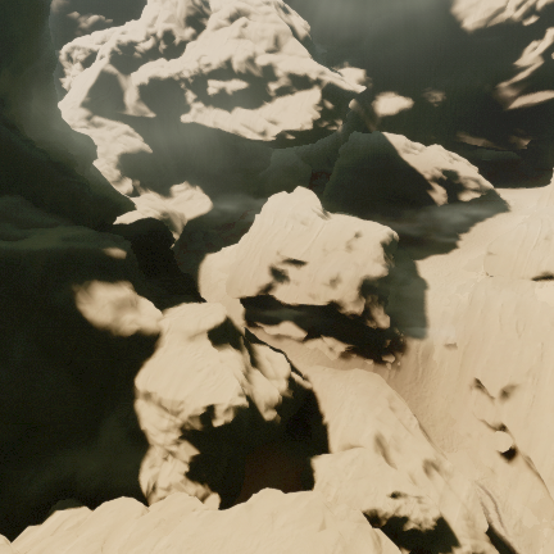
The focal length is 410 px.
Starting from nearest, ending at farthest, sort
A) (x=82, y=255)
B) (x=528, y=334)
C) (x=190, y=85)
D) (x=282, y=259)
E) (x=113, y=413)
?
(x=113, y=413) → (x=82, y=255) → (x=528, y=334) → (x=282, y=259) → (x=190, y=85)

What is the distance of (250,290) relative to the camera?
126ft

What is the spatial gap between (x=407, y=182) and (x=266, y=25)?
26.7m

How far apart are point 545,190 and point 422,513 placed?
1868 inches

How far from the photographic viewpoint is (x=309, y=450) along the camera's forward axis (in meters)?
28.1

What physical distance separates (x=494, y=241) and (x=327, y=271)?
1691cm

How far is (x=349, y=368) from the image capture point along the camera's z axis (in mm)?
34667

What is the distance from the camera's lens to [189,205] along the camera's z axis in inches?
2130

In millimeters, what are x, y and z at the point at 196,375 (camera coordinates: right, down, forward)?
(-4099, 5016, 20144)

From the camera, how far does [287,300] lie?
37470 millimetres

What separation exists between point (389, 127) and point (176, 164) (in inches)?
1612

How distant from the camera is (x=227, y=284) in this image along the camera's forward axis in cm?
3979

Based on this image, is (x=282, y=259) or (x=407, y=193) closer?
(x=282, y=259)

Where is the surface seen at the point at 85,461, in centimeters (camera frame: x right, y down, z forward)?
(-949, 909, 1879)

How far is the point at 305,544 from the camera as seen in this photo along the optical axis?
14.3 m

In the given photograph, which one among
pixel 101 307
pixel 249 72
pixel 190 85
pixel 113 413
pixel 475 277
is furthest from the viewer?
pixel 190 85

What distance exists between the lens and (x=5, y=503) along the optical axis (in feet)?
57.7

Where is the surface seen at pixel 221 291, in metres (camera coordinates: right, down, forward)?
(-6.18, 1.76, 44.39)

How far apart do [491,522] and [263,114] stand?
4640 centimetres

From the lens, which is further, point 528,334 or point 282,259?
point 282,259

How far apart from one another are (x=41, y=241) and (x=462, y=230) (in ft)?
157

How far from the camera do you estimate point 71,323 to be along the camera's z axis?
71.3ft
